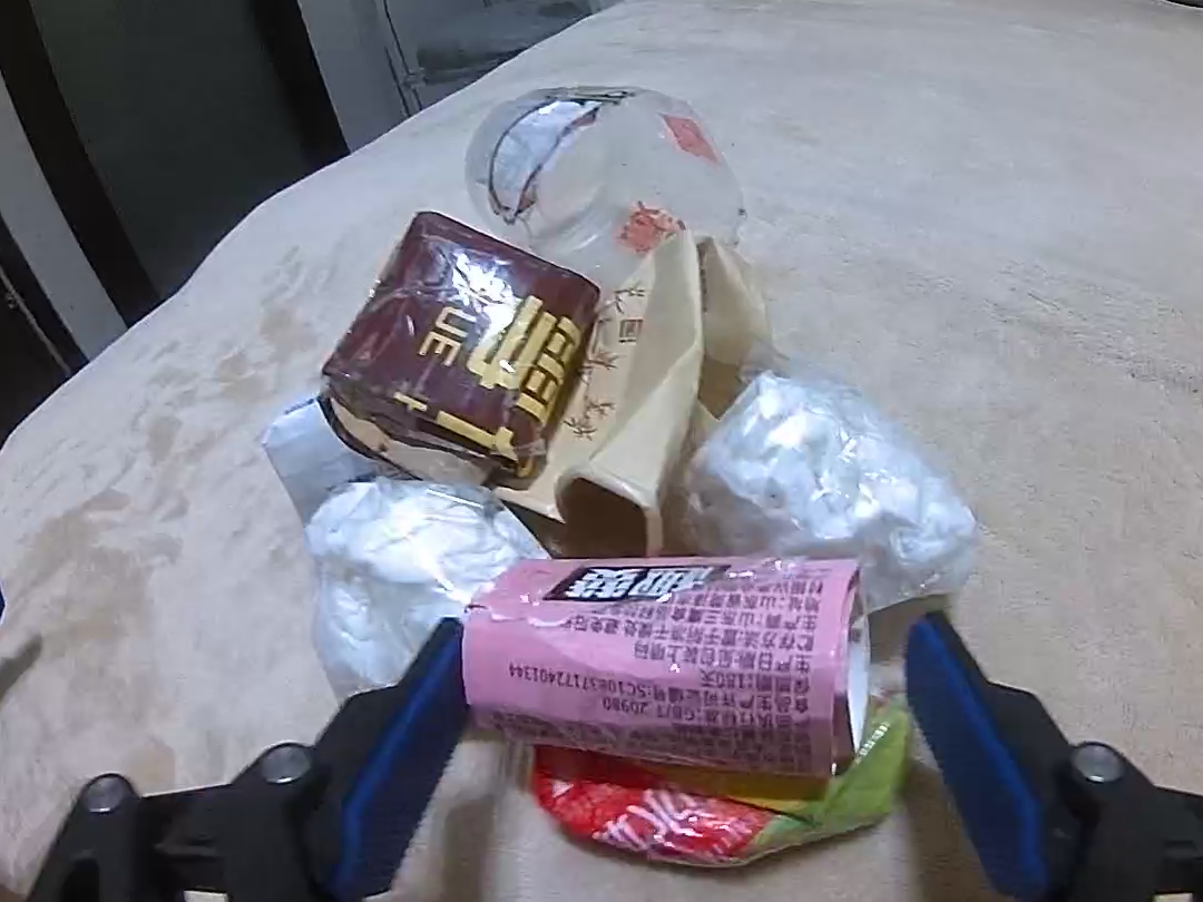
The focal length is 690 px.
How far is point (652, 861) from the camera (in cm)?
11.7
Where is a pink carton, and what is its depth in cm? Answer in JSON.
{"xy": [696, 662], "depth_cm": 9.4}
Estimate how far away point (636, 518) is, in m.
0.120
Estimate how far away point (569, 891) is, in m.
0.114
